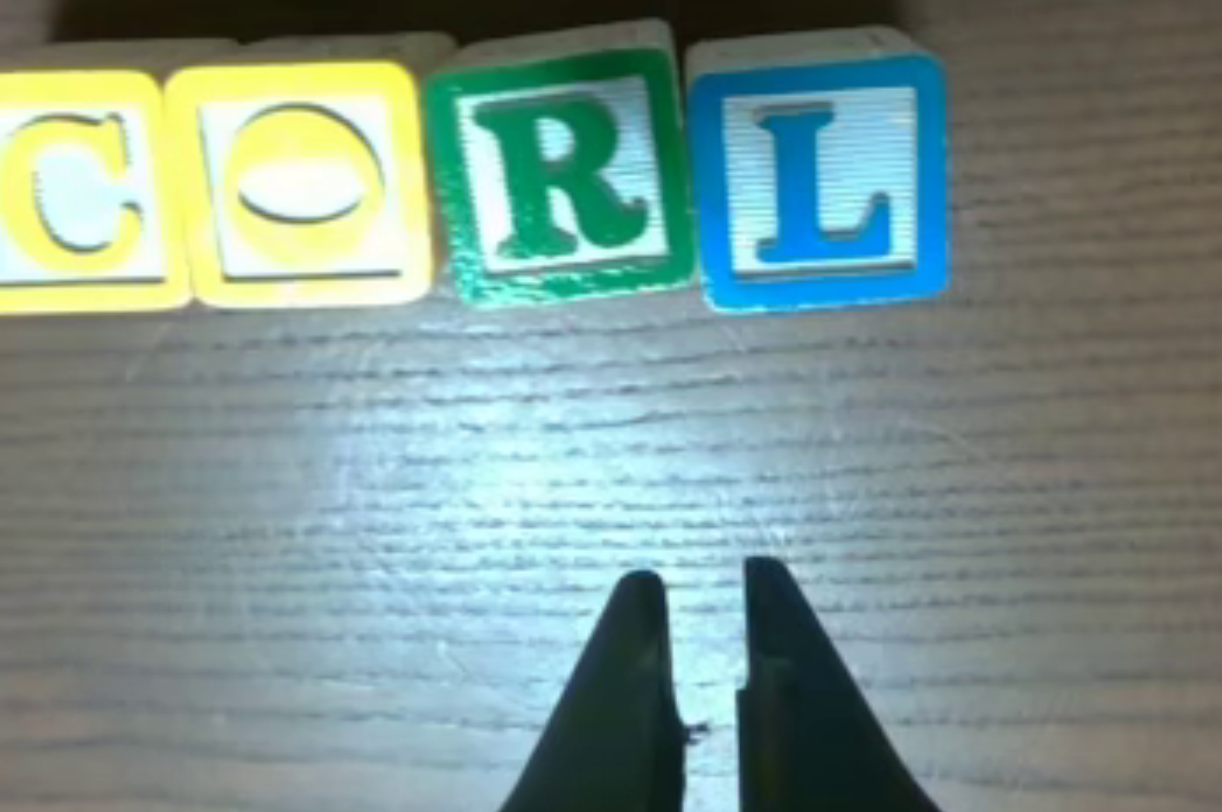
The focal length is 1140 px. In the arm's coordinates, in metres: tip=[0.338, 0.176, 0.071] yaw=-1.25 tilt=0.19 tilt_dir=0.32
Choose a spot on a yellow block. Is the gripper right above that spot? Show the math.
Yellow block: at (292, 134)
Going straight down, the gripper lands at: (676, 353)
Error right in the image ~ -0.046 m
Error up in the image ~ 0.037 m
Image right, in the arm's axes = (cos(yaw), sin(yaw)) = (cos(-1.25), sin(-1.25)) = (0.315, -0.949)
Image up, in the arm's axes = (-sin(yaw), cos(yaw)) = (0.949, 0.315)
Move = error right * image right + error up * image up = -0.046 * (0.315, -0.949) + 0.037 * (0.949, 0.315) = (0.021, 0.055) m
Goal = tip + move = (0.338, 0.176) + (0.021, 0.055) = (0.359, 0.231) m
Length of the move = sqrt(0.021**2 + 0.055**2) = 0.059 m
Lined up (within 0.02 m)? 0.059 >= 0.02, so no
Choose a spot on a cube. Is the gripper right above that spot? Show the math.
Cube: at (814, 103)
Going straight down, the gripper lands at: (676, 353)
Error right in the image ~ 0.016 m
Error up in the image ~ 0.041 m
Image right, in the arm's axes = (cos(yaw), sin(yaw)) = (cos(-1.25), sin(-1.25)) = (0.315, -0.949)
Image up, in the arm's axes = (-sin(yaw), cos(yaw)) = (0.949, 0.315)
Move = error right * image right + error up * image up = 0.016 * (0.315, -0.949) + 0.041 * (0.949, 0.315) = (0.044, -0.002) m
Goal = tip + move = (0.338, 0.176) + (0.044, -0.002) = (0.382, 0.174) m
Length of the move = sqrt(0.044**2 + (-0.002)**2) = 0.044 m
Lined up (within 0.02 m)? 0.044 >= 0.02, so no
